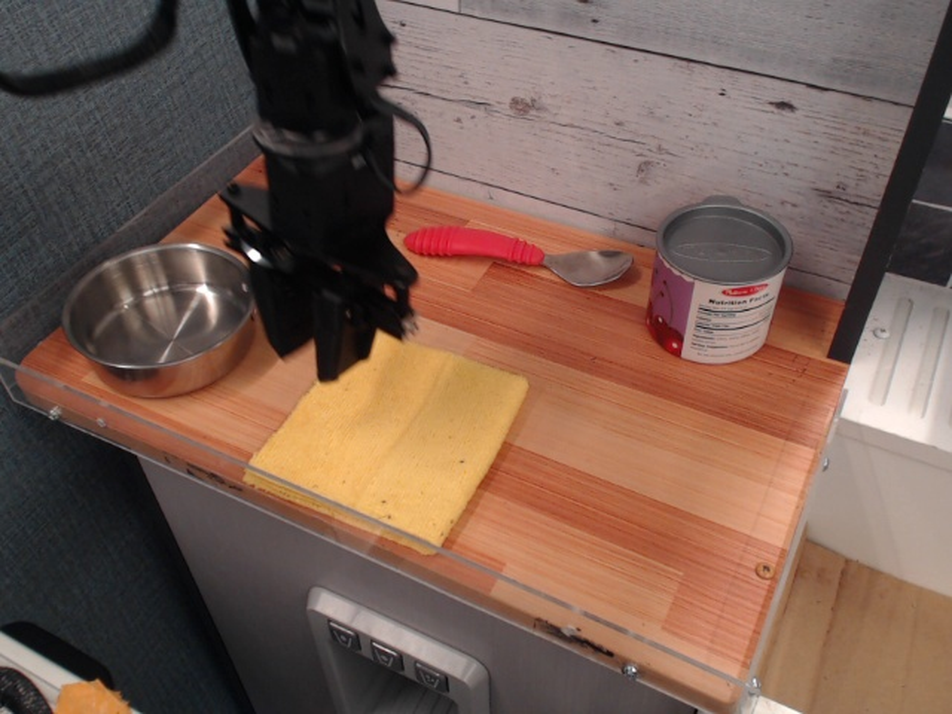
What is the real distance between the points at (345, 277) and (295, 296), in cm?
4.8
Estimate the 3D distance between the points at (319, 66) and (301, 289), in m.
0.117
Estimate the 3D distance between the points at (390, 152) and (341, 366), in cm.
9.1
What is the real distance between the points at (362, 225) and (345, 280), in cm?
2.5
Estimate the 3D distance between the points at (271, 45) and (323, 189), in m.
0.054
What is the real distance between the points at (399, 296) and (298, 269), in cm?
5.3
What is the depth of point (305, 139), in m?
0.325
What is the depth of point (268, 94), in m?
0.319
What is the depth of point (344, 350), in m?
0.374
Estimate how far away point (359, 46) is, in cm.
31.0
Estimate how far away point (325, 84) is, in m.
0.311
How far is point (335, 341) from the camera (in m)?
0.369
